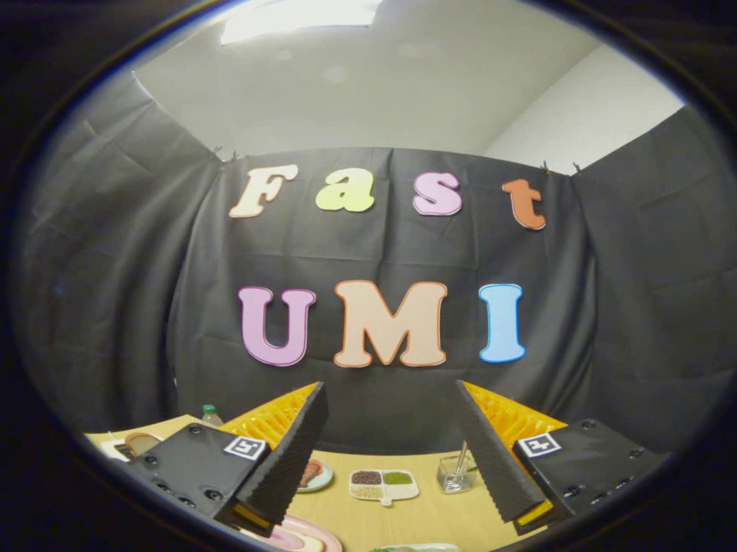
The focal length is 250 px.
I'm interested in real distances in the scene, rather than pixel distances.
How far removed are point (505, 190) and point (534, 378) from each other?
2.782 feet

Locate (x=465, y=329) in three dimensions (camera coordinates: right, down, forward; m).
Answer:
(0.302, 0.192, 0.730)

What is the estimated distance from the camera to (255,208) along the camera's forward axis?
90.9 centimetres

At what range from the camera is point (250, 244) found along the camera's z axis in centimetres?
86.5

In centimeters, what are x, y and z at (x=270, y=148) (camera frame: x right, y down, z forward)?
(-100.5, -144.6, 205.3)

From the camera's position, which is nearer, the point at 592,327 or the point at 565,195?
the point at 592,327

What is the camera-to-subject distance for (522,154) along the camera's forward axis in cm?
145.0

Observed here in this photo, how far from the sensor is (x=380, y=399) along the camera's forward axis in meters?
0.686

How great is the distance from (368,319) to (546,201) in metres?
0.963

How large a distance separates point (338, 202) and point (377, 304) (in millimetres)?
452

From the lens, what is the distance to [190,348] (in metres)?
0.729

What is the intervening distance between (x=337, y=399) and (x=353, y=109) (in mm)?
2252

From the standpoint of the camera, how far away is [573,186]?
87.8 cm

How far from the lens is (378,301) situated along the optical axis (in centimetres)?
76.8

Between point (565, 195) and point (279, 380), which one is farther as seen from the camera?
point (565, 195)

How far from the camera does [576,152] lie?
87.3 centimetres

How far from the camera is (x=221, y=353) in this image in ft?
2.434

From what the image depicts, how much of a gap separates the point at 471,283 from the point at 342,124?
198.0cm

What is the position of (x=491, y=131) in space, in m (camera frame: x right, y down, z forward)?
(1.076, -1.561, 1.742)

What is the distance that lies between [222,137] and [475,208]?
245.3 centimetres
